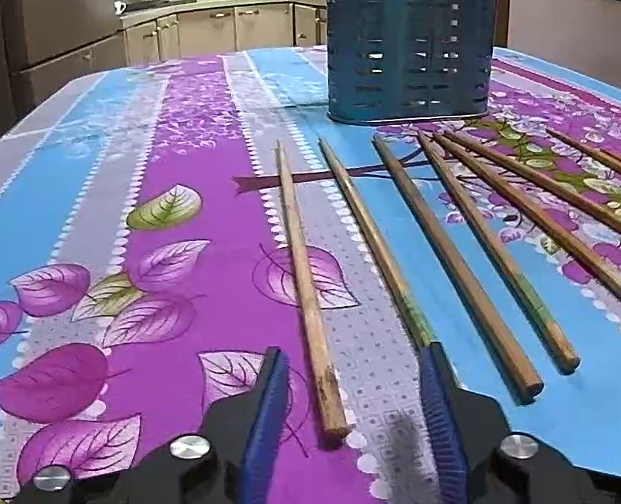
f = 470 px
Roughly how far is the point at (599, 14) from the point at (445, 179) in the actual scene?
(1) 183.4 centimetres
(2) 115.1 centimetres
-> (1)
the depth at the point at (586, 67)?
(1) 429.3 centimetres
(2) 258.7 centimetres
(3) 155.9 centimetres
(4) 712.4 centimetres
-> (3)
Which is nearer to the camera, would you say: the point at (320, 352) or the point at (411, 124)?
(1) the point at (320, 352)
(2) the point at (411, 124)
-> (1)
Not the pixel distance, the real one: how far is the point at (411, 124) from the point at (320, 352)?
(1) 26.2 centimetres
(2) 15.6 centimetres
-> (1)
